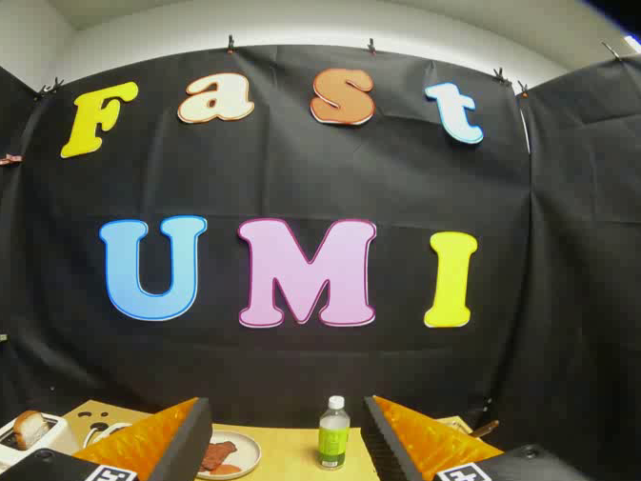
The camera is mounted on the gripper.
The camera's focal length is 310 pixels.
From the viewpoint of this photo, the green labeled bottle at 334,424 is 527 millimeters away.
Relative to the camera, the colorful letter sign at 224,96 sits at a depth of 766 millimeters.
